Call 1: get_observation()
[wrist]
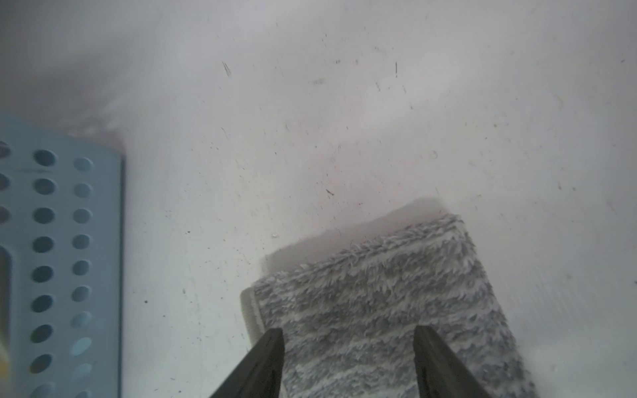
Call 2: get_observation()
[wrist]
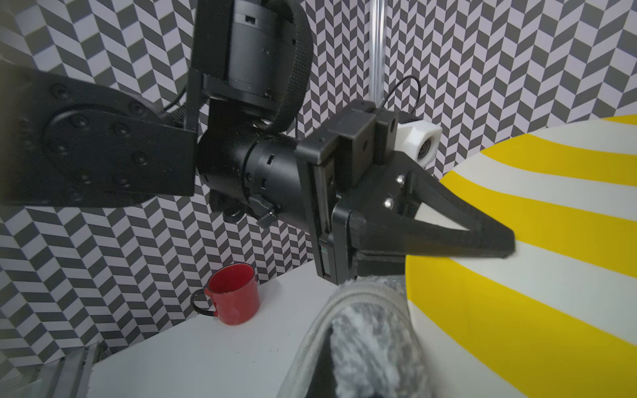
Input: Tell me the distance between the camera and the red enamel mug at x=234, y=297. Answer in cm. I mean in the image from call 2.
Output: 42.4 cm
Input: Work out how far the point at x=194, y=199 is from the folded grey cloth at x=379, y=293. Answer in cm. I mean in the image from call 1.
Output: 12.4 cm
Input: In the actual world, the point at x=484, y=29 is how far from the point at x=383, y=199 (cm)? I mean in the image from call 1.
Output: 9.6 cm
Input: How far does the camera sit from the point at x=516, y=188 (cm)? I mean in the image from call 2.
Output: 12.3 cm
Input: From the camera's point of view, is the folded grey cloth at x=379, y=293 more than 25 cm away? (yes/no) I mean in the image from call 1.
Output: No
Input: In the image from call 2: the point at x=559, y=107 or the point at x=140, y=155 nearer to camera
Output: The point at x=140, y=155
